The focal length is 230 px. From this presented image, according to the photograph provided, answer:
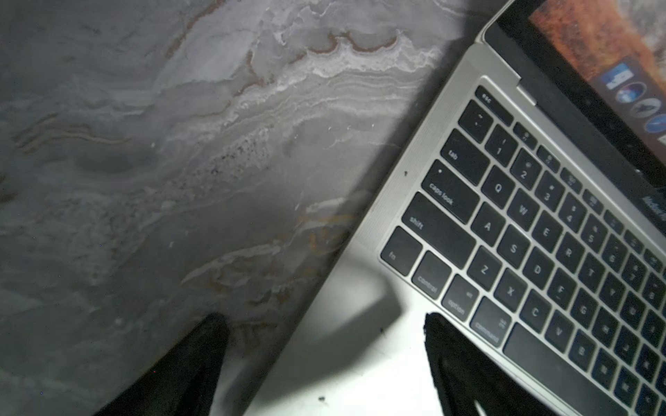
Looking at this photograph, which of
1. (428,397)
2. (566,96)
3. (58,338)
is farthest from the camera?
(566,96)

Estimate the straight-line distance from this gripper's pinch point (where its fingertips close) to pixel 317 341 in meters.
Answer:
0.009

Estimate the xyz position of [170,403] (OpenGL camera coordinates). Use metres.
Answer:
(-0.042, -0.053, -0.063)

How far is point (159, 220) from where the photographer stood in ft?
0.308

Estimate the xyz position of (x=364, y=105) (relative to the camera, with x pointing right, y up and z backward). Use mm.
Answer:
(18, 42, -113)

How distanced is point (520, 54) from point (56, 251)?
0.743ft

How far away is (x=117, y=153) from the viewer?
92mm

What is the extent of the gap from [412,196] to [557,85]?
103mm

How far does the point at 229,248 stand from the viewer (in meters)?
0.098

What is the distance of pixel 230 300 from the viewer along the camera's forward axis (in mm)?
97

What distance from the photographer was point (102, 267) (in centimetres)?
8.9

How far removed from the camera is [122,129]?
0.304 ft

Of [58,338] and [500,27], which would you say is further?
[500,27]

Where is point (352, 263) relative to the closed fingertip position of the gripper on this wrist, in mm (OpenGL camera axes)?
(11, 23, -9)

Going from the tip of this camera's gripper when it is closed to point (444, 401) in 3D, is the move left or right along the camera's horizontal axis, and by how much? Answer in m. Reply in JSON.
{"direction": "right", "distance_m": 0.043}

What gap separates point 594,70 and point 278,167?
0.166 metres

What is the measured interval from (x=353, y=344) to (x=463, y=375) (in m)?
0.042

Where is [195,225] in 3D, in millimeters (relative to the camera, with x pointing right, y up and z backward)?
(-55, -11, -96)

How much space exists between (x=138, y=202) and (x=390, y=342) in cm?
11.9

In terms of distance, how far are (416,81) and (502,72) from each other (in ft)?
0.156

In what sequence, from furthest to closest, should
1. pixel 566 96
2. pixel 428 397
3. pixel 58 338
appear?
pixel 566 96, pixel 428 397, pixel 58 338

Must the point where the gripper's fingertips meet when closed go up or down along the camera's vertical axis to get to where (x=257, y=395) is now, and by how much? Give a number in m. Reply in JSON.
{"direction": "down", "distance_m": 0.024}

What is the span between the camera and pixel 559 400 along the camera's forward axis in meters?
0.121

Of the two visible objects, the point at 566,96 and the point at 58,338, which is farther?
the point at 566,96

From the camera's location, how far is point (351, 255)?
104mm

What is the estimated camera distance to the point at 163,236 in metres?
0.094

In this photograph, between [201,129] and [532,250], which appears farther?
[532,250]
